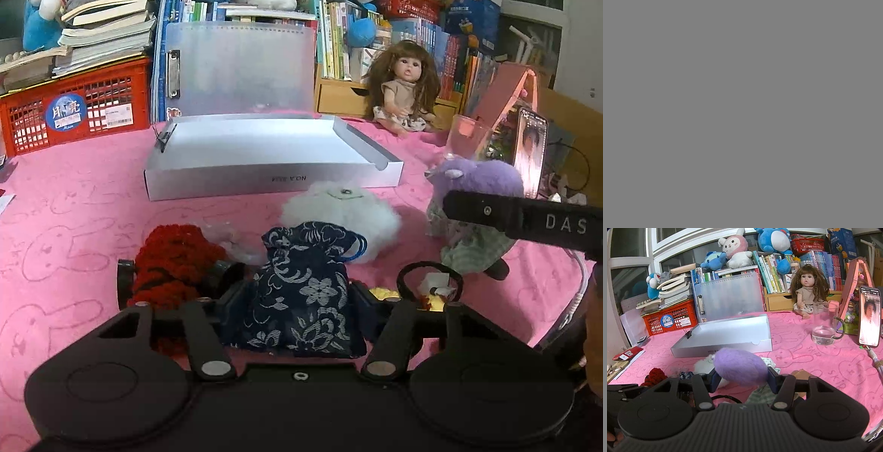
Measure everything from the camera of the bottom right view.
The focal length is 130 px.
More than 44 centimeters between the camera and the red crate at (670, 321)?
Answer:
Yes
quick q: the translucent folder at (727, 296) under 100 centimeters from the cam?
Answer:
Yes
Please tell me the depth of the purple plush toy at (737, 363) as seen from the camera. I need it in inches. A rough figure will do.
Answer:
4 inches
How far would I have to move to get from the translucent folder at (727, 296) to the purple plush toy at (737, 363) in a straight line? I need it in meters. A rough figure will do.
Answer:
0.55 meters
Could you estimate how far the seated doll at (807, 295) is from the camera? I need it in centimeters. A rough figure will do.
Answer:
51 centimeters
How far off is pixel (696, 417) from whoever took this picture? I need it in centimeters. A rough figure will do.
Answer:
5 centimeters
